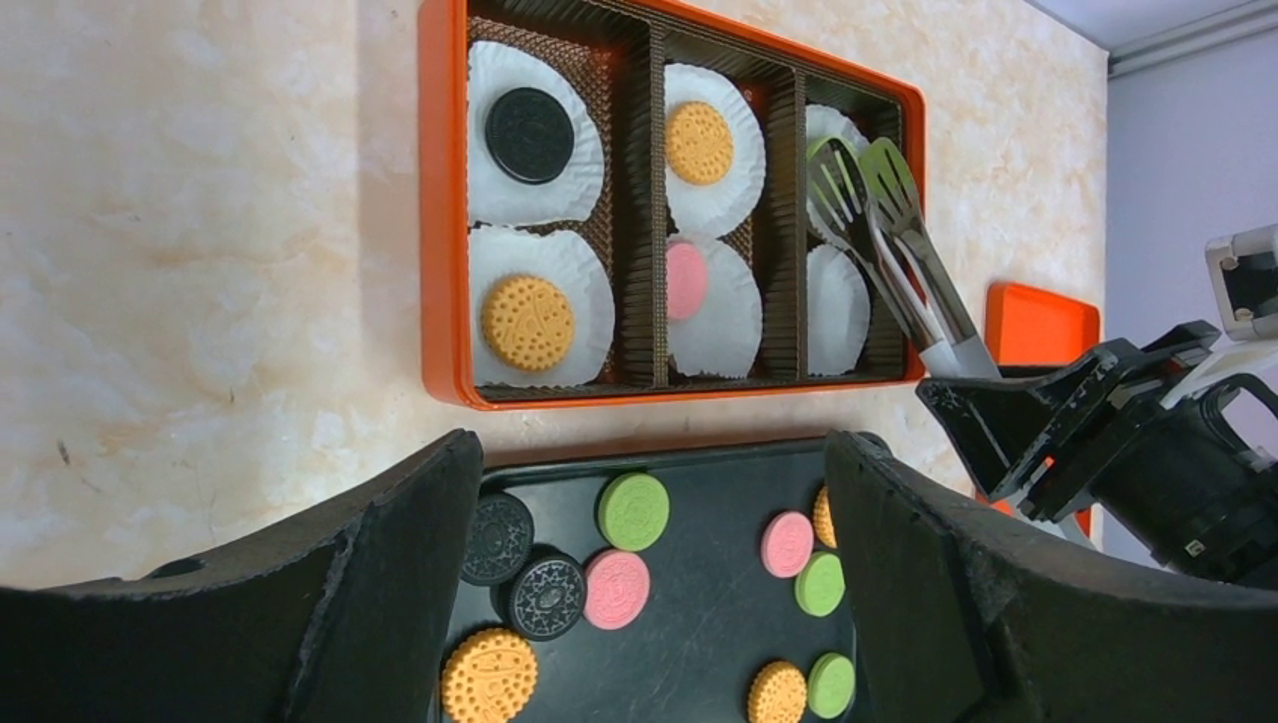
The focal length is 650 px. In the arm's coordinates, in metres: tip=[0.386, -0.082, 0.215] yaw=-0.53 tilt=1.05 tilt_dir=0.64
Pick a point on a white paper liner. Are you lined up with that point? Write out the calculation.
White paper liner: pixel (508, 202)
Where the gripper would land if it went straight down: (421, 420)
Offset right in the picture ≈ 0.037 m
Offset up in the picture ≈ 0.109 m
Picture right, in the arm's axes = (cos(yaw), sin(yaw)) = (cos(-0.53), sin(-0.53)) = (0.863, -0.506)
Picture up, in the arm's axes = (-sin(yaw), cos(yaw)) = (0.506, 0.863)
Move = offset right × picture right + offset up × picture up = 0.037 × (0.863, -0.506) + 0.109 × (0.506, 0.863) = (0.087, 0.075) m
Goal = tip + move = (0.386, -0.082) + (0.087, 0.075) = (0.473, -0.007) m
Distance to move = √(0.087² + 0.075²) = 0.115 m
Lined up (within 0.02 m)? 0.115 ≥ 0.02, so no
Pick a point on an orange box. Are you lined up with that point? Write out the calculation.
Orange box: pixel (623, 36)
Where the gripper would land if it went straight down: (421, 420)
Offset right in the picture ≈ 0.089 m
Offset up in the picture ≈ 0.200 m
Picture right, in the arm's axes = (cos(yaw), sin(yaw)) = (cos(-0.53), sin(-0.53)) = (0.863, -0.506)
Picture up, in the arm's axes = (-sin(yaw), cos(yaw)) = (0.506, 0.863)
Move = offset right × picture right + offset up × picture up = 0.089 × (0.863, -0.506) + 0.200 × (0.506, 0.863) = (0.178, 0.128) m
Goal = tip + move = (0.386, -0.082) + (0.178, 0.128) = (0.564, 0.046) m
Distance to move = √(0.178² + 0.128²) = 0.219 m
Lined up (within 0.02 m)? 0.219 ≥ 0.02, so no
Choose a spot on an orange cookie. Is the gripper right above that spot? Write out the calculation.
Orange cookie: pixel (525, 317)
Where the gripper would land if it went straight down: (421, 420)
Offset right in the picture ≈ 0.045 m
Offset up in the picture ≈ 0.051 m
Picture right, in the arm's axes = (cos(yaw), sin(yaw)) = (cos(-0.53), sin(-0.53)) = (0.863, -0.506)
Picture up, in the arm's axes = (-sin(yaw), cos(yaw)) = (0.506, 0.863)
Move = offset right × picture right + offset up × picture up = 0.045 × (0.863, -0.506) + 0.051 × (0.506, 0.863) = (0.065, 0.021) m
Goal = tip + move = (0.386, -0.082) + (0.065, 0.021) = (0.451, -0.061) m
Distance to move = √(0.065² + 0.021²) = 0.068 m
Lined up (within 0.02 m)? 0.068 ≥ 0.02, so no
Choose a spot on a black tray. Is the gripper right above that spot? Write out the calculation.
Black tray: pixel (668, 669)
Where the gripper would land if it went straight down: (421, 420)
Offset right in the picture ≈ 0.152 m
Offset up in the picture ≈ -0.155 m
Picture right, in the arm's axes = (cos(yaw), sin(yaw)) = (cos(-0.53), sin(-0.53)) = (0.863, -0.506)
Picture up, in the arm's axes = (-sin(yaw), cos(yaw)) = (0.506, 0.863)
Move = offset right × picture right + offset up × picture up = 0.152 × (0.863, -0.506) + (-0.155) × (0.506, 0.863) = (0.053, -0.211) m
Goal = tip + move = (0.386, -0.082) + (0.053, -0.211) = (0.439, -0.293) m
Distance to move = √(0.053² + (-0.211)²) = 0.218 m
Lined up (within 0.02 m)? 0.218 ≥ 0.02, so no
